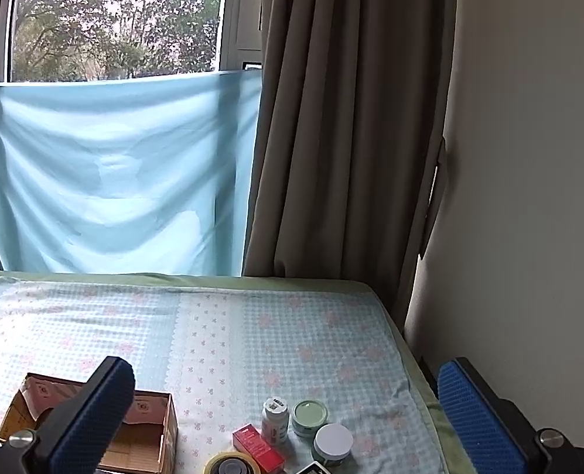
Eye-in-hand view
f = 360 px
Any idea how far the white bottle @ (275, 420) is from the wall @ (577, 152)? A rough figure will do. roughly 74cm
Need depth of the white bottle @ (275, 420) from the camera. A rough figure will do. roughly 55cm
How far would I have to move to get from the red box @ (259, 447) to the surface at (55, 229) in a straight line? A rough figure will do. roughly 113cm
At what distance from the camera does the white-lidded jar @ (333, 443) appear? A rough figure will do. roughly 54cm
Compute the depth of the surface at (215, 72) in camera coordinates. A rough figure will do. roughly 104cm
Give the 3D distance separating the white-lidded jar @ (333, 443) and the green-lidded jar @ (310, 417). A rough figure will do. roughly 8cm
